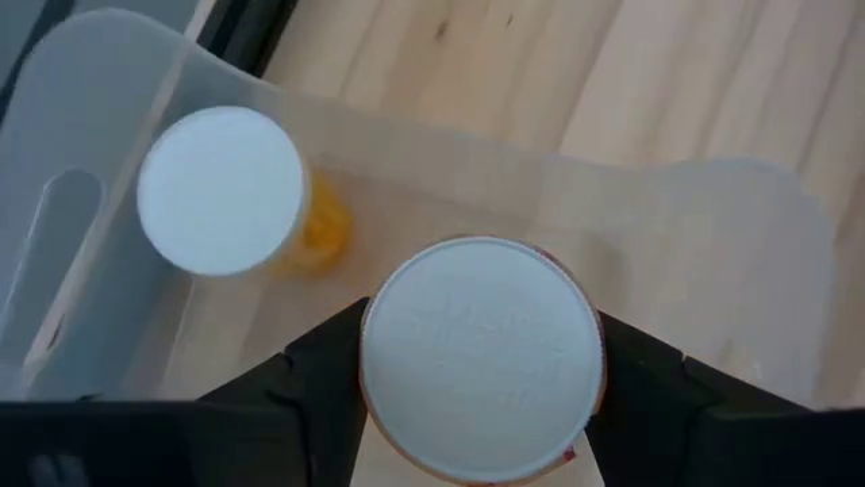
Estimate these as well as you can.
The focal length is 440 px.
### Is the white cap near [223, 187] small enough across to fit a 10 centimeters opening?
Yes.

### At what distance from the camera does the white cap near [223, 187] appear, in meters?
0.113

